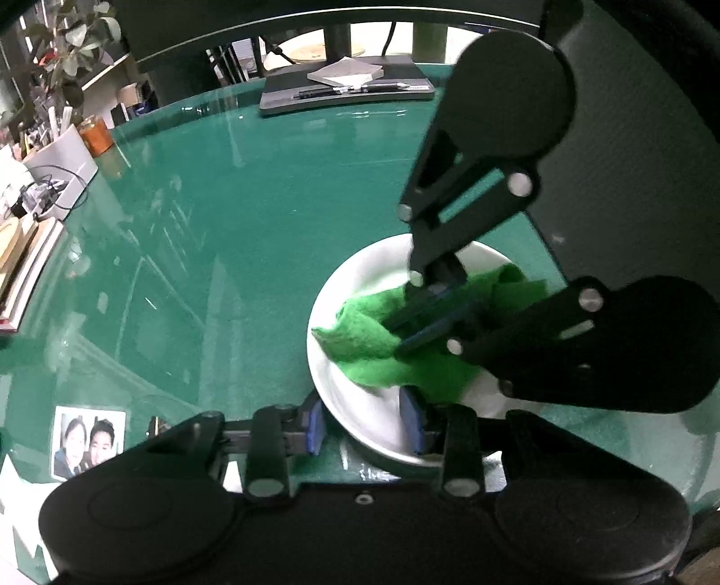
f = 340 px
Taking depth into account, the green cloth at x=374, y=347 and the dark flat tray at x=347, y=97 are 33.3 centimeters apart.
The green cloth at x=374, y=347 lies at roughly 16.2 centimeters from the camera.
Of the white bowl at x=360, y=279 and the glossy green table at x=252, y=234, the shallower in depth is the white bowl.
